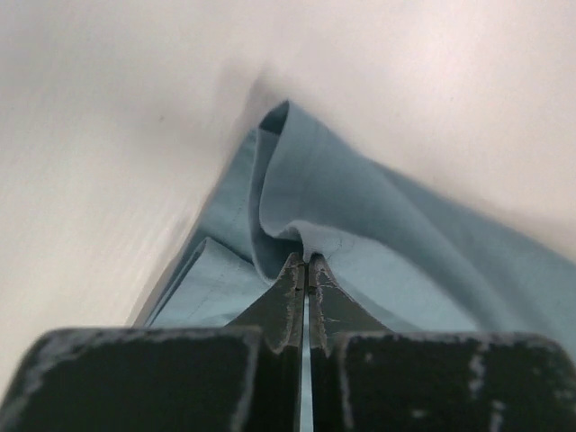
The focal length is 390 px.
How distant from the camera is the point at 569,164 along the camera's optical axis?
27.7 centimetres

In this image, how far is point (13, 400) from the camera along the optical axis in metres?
0.03

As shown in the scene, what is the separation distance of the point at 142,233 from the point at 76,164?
5.0 centimetres

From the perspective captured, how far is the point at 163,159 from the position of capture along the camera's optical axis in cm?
22.0

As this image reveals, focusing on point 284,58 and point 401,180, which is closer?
point 284,58

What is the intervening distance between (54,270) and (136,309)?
4.8 cm

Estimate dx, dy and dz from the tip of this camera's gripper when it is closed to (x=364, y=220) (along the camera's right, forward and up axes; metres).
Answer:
(0.037, 0.078, 0.017)

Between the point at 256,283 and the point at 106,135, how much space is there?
0.381 feet

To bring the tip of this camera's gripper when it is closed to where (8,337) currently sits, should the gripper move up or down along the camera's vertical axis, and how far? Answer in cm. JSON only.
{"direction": "down", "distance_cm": 4.7}

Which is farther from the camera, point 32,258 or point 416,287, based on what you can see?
point 416,287

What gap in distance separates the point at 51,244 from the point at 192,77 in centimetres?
11.8

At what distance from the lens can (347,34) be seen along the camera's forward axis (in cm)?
22.8

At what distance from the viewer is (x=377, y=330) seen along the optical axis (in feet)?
0.26

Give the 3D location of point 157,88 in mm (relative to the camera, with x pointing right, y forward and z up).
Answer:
(-70, 213, 69)

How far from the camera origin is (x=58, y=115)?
0.21 metres

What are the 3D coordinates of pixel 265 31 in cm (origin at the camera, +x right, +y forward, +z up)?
(-1.3, 21.9, 10.4)

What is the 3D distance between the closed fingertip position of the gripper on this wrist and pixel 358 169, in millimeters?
92

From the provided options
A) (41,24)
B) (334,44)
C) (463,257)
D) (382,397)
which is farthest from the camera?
(463,257)

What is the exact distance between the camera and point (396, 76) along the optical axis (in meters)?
0.24

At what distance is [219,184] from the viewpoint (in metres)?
0.23

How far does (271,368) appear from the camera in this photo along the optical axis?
1.68 inches

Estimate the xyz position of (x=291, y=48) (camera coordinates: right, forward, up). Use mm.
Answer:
(2, 223, 97)

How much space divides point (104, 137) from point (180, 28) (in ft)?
0.23

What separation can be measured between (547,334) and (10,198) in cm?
37.5

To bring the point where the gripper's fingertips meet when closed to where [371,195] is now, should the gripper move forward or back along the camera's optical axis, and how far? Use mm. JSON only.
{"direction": "forward", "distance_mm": 75}

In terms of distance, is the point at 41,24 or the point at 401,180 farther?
the point at 401,180

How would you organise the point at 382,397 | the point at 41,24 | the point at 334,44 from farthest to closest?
the point at 334,44 → the point at 41,24 → the point at 382,397
